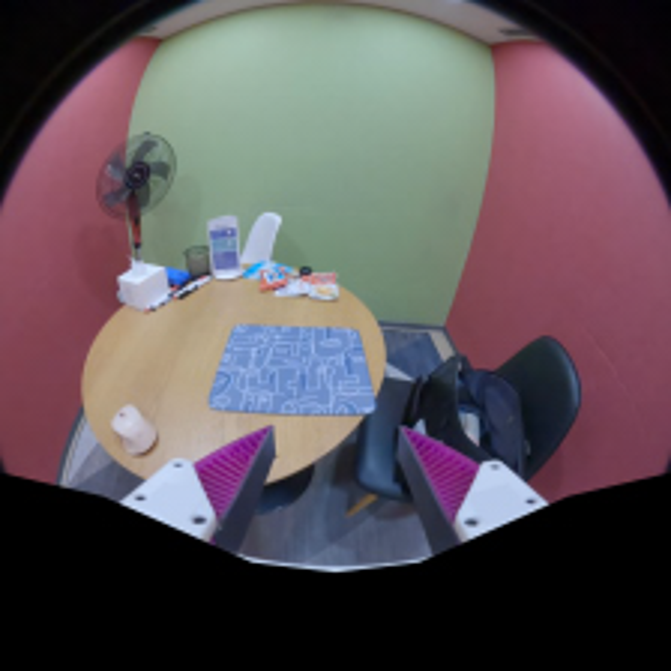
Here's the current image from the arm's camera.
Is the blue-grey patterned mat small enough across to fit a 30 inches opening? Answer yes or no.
yes
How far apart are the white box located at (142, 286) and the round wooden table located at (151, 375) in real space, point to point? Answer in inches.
12.0 inches
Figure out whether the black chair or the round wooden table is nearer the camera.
the round wooden table
